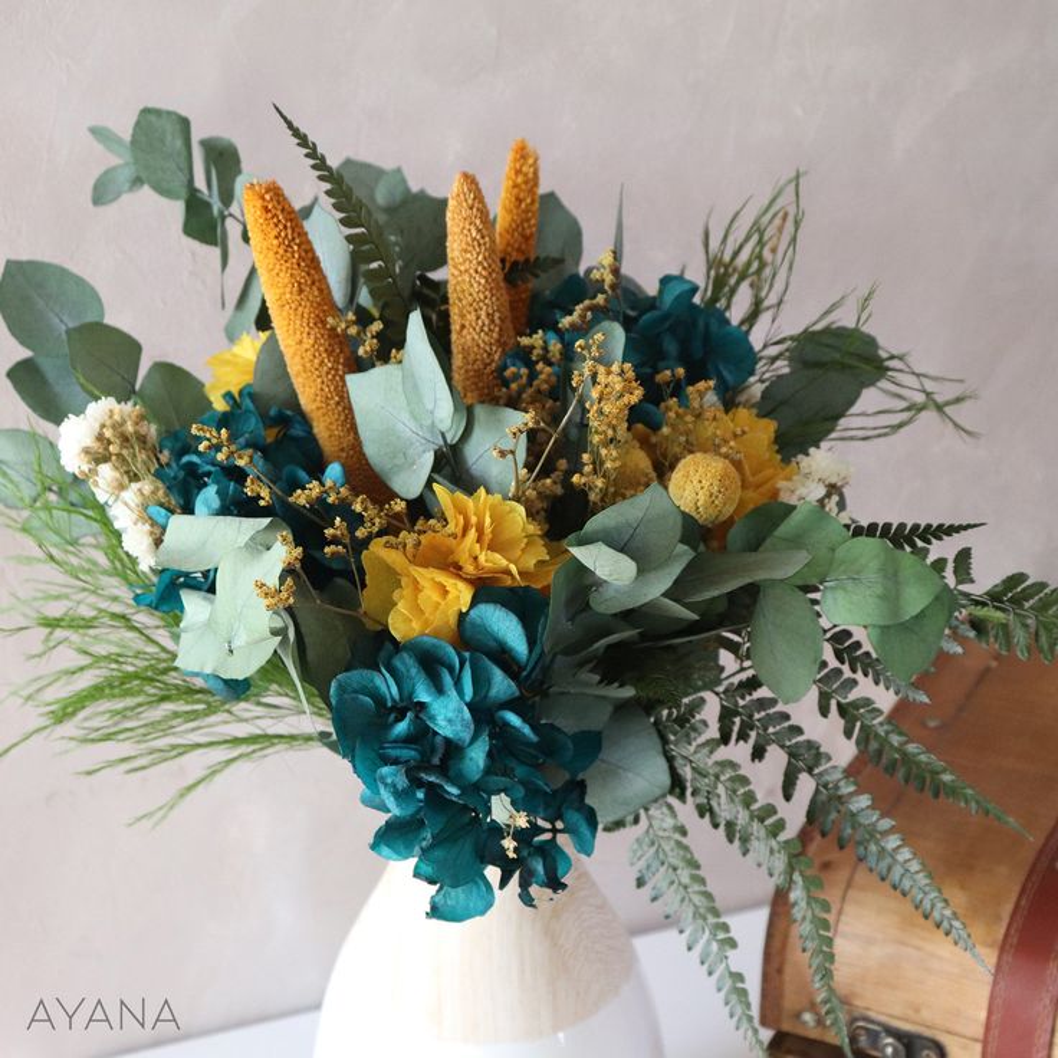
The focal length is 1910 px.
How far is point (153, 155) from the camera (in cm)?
80.5
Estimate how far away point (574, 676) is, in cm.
68.4
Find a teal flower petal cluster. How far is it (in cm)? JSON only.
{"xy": [469, 758], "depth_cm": 63.8}
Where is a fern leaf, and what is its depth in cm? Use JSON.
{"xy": [768, 854], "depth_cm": 69.7}
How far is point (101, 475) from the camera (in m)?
0.684
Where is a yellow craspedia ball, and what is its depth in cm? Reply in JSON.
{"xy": [705, 488], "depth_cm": 67.6}
